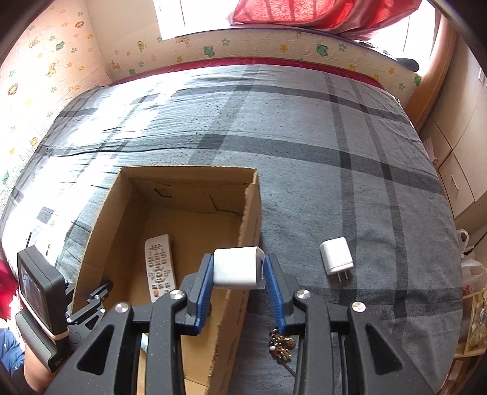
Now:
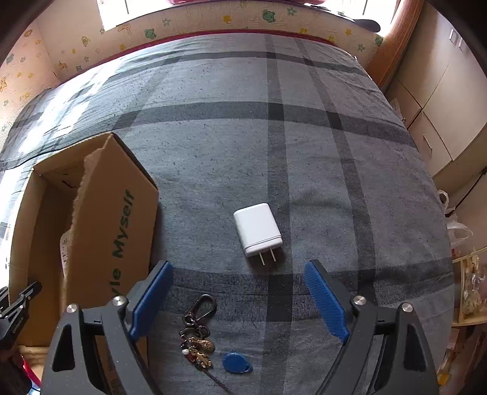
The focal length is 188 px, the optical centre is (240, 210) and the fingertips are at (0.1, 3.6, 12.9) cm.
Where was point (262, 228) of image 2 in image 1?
[341, 255]
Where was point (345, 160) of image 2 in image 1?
[393, 207]
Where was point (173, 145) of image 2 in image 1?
[266, 177]
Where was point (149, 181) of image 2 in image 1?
[260, 210]
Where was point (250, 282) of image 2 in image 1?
[328, 293]
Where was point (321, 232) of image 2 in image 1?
[375, 261]
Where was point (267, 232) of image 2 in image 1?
[344, 258]
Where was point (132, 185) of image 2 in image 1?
[257, 214]
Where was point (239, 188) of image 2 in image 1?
[323, 223]
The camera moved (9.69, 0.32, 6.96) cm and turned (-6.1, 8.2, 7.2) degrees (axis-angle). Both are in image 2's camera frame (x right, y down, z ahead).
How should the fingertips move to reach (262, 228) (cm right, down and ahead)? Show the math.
Same point in image 1: (341, 255)
Lens distortion: too large to triangulate
Depth by eye ≈ 19.8 cm
Right of the camera = (x - centre x) × depth / focal length = (262 - 240) × 19.8 / 188 = 2.3 cm
Down from the camera = (y - centre y) × depth / focal length = (228 - 210) × 19.8 / 188 = 1.9 cm
Offset = (right, down, depth) - fingertips = (2.3, 1.9, 19.8) - (0.1, 3.6, 12.9) = (2.2, -1.7, 6.9) cm
If I closed now, would that point be between the fingertips? no
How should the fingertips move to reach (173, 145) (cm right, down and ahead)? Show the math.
Same point in image 1: (266, 177)
Lens distortion: too large to triangulate
Depth by eye ≈ 27.4 cm
Right of the camera ≈ -10.7 cm
Down from the camera ≈ -10.5 cm
Offset = (right, down, depth) - fingertips = (-10.7, -10.5, 27.4) - (0.1, 3.6, 12.9) = (-10.8, -14.1, 14.5) cm
If I closed now, would that point be between the fingertips? no
